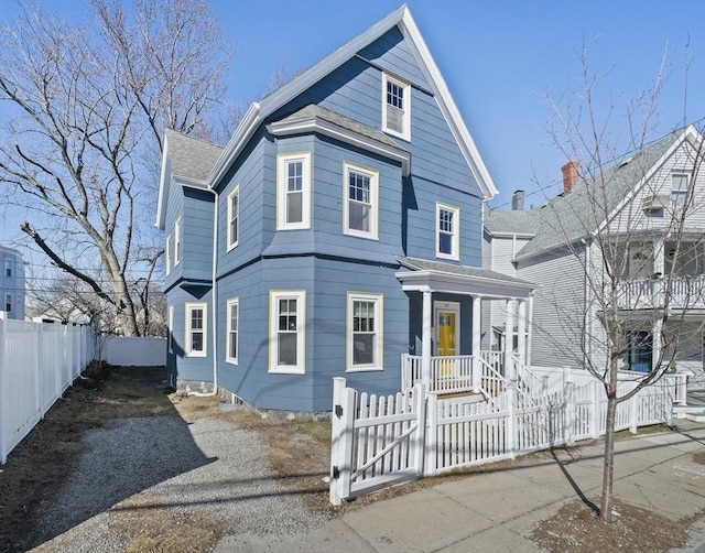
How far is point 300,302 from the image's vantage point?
896 cm

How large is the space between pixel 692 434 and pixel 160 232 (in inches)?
1117

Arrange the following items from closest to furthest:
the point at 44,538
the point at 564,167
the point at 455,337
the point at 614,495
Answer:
the point at 44,538, the point at 614,495, the point at 455,337, the point at 564,167

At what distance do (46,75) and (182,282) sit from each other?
46.6 ft

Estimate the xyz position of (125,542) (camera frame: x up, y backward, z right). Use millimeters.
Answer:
(-2486, -3848, -2126)

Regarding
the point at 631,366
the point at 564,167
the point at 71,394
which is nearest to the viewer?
the point at 71,394

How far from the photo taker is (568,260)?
55.4 feet

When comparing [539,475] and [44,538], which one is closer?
[44,538]

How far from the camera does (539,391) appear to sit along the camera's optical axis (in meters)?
9.66

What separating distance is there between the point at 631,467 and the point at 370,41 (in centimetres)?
1134

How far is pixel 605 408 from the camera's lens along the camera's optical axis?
851cm

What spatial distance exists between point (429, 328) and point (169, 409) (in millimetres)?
6964

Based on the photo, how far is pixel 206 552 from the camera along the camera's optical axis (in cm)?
375

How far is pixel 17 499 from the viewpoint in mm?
4656

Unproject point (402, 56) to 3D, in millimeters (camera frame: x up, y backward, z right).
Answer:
(6514, -12203, 1486)

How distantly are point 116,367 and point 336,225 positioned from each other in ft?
51.3

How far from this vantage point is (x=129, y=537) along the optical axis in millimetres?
3947

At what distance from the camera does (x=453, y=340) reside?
1261 cm

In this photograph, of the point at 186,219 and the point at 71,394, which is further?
the point at 186,219

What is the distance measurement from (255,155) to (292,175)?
1.23 meters

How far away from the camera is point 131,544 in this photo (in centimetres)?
379

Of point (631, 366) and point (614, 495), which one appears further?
point (631, 366)

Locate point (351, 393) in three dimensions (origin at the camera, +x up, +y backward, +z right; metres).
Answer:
(-1.36, -4.78, -0.01)
